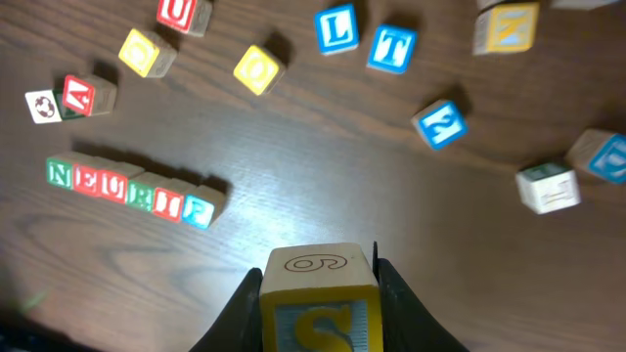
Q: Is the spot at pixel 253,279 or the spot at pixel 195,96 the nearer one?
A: the spot at pixel 253,279
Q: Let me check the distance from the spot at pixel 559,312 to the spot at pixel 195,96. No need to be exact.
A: about 43 centimetres
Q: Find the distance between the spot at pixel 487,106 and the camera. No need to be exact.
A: about 28 centimetres
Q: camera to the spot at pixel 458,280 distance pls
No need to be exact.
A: about 33 centimetres
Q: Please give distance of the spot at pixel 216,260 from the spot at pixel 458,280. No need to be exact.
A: about 26 centimetres
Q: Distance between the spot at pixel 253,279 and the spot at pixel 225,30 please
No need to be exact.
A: about 27 centimetres
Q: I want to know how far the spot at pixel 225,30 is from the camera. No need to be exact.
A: about 29 centimetres
